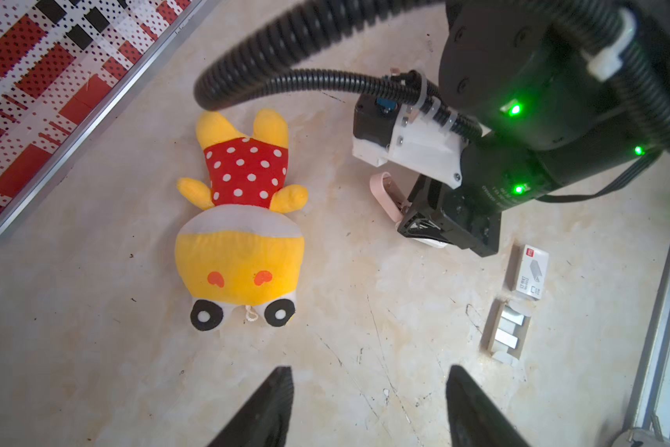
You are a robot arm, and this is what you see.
**hmm, the staples at (x=508, y=329)... left of my hand or right?**
right

**What distance is the staples at (x=508, y=329) from the camera at in cm?**
30.7

